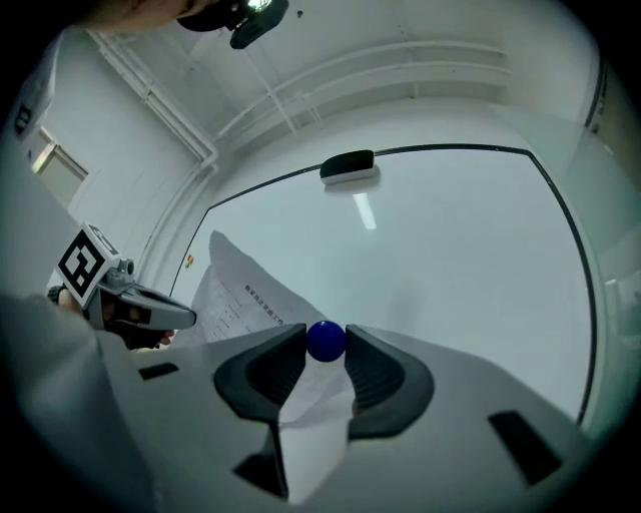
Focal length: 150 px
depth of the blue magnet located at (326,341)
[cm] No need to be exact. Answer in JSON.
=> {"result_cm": 10}
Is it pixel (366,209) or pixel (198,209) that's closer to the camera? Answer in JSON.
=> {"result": "pixel (366,209)"}
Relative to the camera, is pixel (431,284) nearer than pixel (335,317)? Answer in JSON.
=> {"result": true}
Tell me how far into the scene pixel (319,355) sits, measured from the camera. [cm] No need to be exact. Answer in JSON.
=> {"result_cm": 10}
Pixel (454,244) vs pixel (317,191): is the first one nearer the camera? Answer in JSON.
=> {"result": true}
